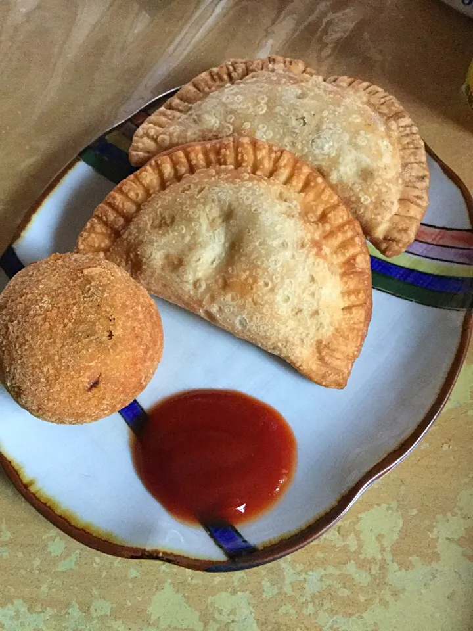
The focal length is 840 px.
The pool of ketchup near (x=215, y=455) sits 13 inches from the camera.
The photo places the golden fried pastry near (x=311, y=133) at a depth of 13 inches.
